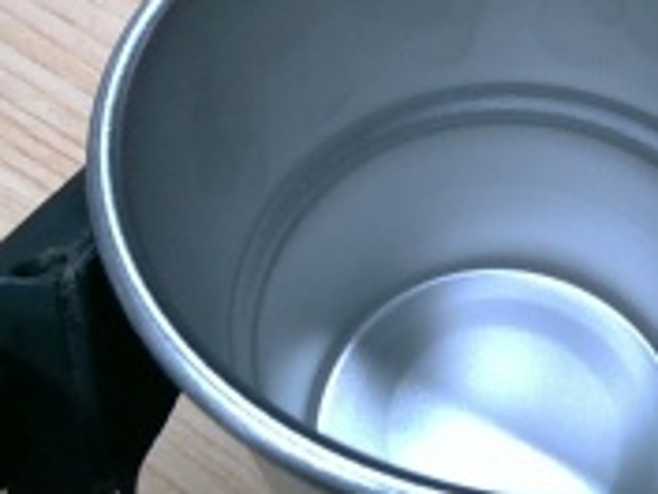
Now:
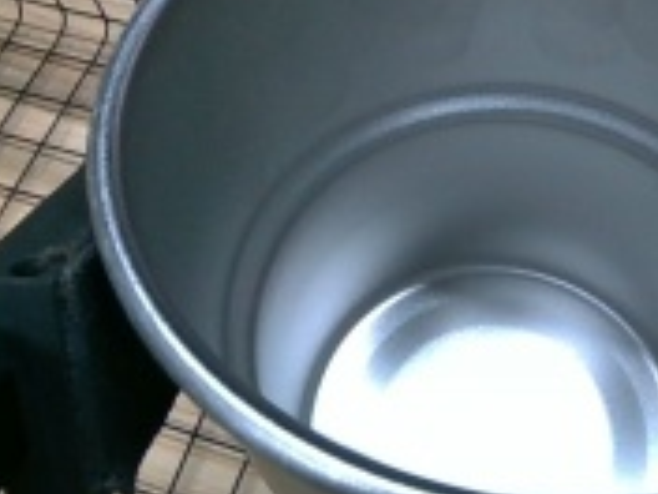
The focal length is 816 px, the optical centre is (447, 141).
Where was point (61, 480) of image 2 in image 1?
on the gripper
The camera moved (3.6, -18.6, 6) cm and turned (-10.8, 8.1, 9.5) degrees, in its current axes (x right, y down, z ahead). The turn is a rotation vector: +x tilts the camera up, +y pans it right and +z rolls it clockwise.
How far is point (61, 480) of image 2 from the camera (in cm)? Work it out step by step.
In image 1: it moves with the camera, so can't triangulate
Depth ≈ 6.7 cm
